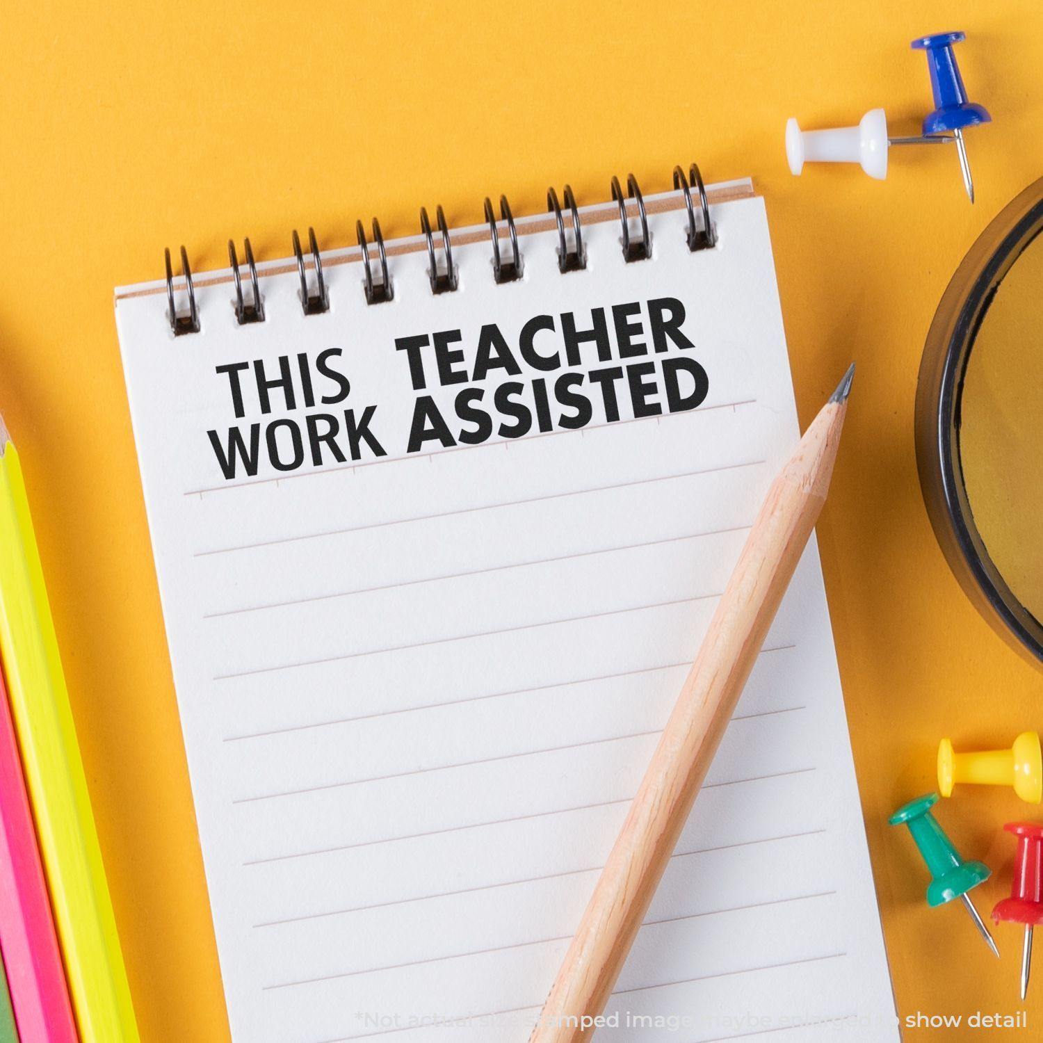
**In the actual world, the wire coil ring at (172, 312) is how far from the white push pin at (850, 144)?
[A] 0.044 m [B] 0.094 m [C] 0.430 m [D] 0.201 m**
B

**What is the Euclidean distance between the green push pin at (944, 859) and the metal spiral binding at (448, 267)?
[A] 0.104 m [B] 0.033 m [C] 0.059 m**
A

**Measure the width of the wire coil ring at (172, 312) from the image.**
0.004 m.

